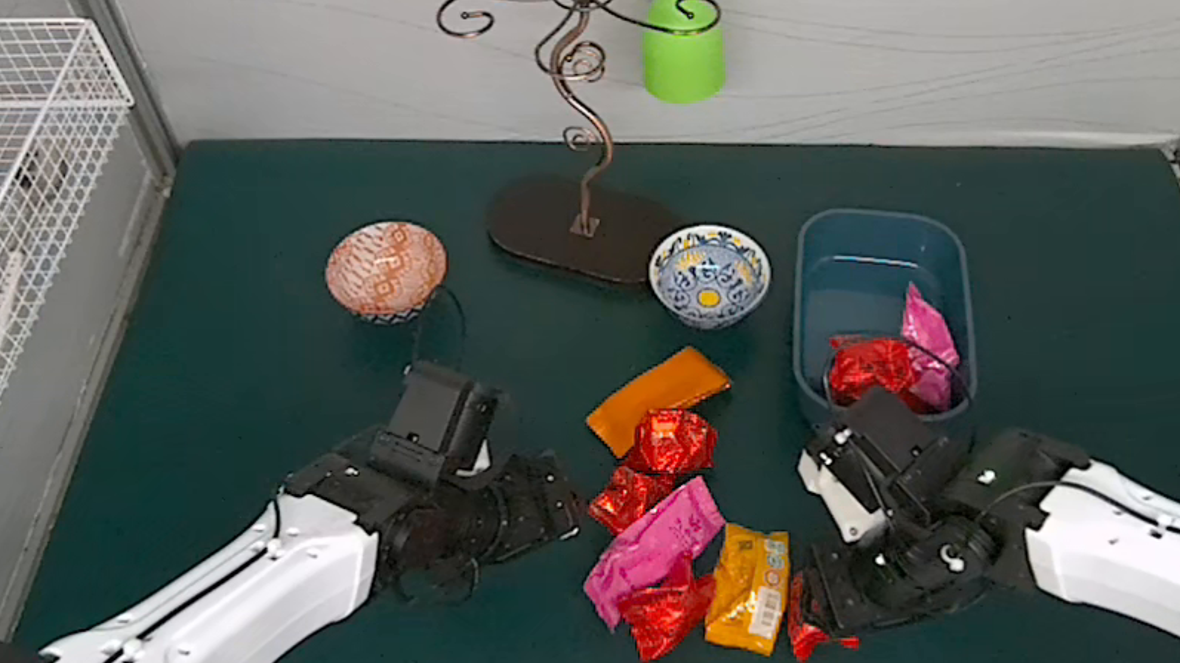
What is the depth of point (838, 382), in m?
0.994
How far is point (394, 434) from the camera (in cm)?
69.4
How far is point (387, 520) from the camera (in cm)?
60.8
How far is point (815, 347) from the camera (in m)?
1.049
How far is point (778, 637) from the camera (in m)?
0.867
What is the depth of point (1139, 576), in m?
0.528
